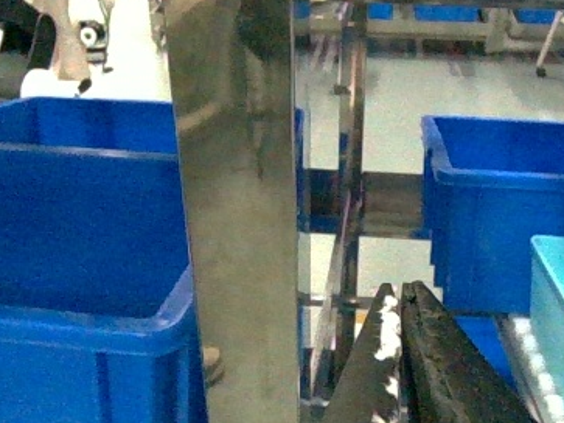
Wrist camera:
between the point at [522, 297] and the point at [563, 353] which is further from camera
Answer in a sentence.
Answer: Given the point at [522, 297] and the point at [563, 353], the farther one from the lens is the point at [522, 297].
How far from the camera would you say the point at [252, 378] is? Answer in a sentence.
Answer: The point at [252, 378] appears at a camera distance of 24.0 cm.
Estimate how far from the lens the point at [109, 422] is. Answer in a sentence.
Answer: The point at [109, 422] sits 39.6 cm from the camera.
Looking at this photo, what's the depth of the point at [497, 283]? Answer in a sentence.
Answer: The distance from the camera to the point at [497, 283] comes out to 70.9 cm.
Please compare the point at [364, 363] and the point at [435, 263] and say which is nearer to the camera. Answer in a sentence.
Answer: Looking at the point at [364, 363] and the point at [435, 263], what sits nearer the lens is the point at [364, 363].
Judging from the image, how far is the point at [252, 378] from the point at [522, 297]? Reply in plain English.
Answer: Straight-line distance, the point at [252, 378] to the point at [522, 297]: 55.3 cm.
